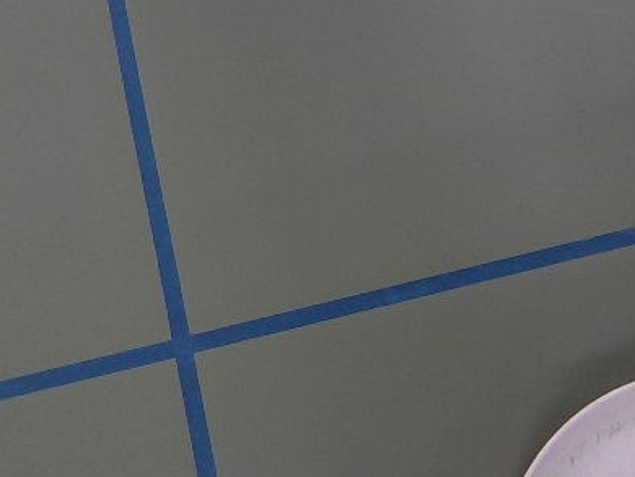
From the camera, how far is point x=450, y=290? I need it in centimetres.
~42.3 centimeters
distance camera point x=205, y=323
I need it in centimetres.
~42.3 centimeters
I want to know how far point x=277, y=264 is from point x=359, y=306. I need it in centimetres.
~5.1 centimeters
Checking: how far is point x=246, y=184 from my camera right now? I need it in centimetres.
~43.5 centimeters
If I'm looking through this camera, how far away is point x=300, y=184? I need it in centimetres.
~43.4 centimeters
